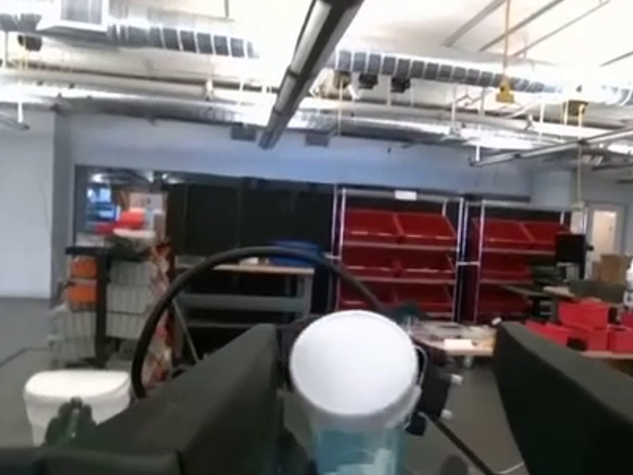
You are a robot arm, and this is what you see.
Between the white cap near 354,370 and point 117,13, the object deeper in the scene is point 117,13.
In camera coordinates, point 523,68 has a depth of 4.2 meters.
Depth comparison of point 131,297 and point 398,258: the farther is point 398,258.
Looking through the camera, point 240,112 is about 5.0 meters away.
